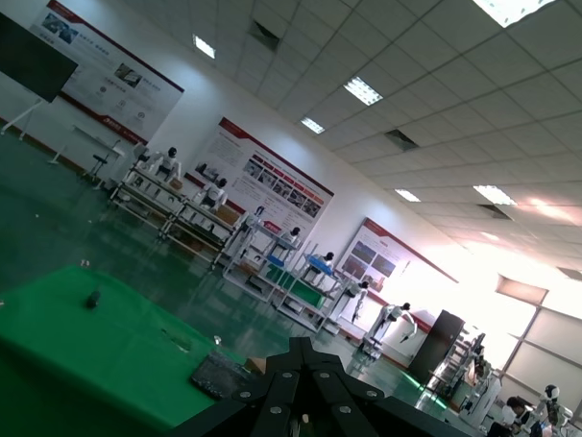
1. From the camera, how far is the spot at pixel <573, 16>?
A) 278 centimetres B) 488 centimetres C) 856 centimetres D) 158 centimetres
A
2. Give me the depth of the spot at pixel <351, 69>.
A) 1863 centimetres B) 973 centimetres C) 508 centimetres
C
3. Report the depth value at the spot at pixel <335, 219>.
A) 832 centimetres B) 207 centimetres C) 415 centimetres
A
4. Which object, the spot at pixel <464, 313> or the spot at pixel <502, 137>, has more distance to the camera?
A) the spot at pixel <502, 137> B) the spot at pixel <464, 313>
B
